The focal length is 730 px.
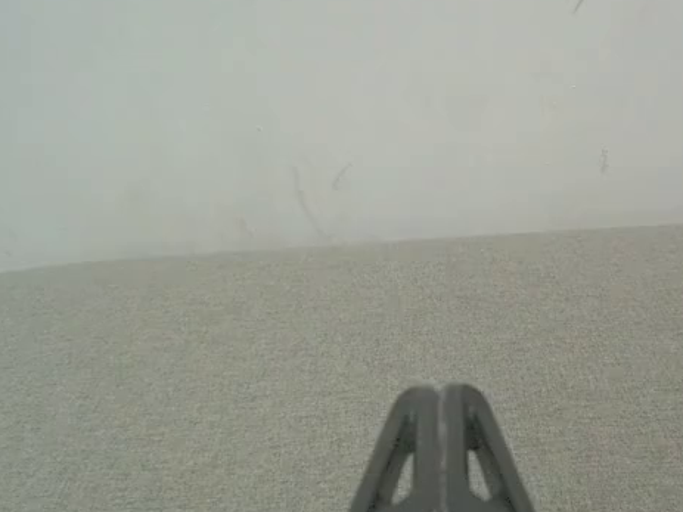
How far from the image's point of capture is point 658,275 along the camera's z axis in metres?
0.387

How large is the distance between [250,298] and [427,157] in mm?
245

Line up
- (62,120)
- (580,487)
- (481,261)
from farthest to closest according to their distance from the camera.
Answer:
(62,120) > (481,261) > (580,487)

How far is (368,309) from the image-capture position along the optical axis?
0.406 m

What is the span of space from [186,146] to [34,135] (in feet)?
0.408

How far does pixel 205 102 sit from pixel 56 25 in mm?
120

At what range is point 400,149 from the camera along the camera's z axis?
0.621 m

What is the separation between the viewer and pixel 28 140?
0.656 metres

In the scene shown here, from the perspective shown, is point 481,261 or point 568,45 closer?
point 481,261

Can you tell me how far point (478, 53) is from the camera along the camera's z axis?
22.46 inches

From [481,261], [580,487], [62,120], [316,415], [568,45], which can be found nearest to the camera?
[580,487]

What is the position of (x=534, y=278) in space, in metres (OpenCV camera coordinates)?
(0.110, 0.013, 0.405)

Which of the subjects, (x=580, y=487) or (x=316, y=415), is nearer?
(x=580, y=487)

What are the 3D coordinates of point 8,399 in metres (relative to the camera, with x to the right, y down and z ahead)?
(-0.169, 0.075, 0.396)

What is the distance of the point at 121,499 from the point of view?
31.2 centimetres

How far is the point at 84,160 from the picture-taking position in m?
0.659

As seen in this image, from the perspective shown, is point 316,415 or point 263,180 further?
point 263,180

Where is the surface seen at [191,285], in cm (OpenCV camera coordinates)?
(-9.3, 2.0, 47.3)

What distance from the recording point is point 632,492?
25.5 cm

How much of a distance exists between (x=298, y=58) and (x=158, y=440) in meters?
0.350

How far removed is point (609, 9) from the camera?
540 millimetres

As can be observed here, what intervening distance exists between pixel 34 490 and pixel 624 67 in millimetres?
495

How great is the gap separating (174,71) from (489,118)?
253 millimetres
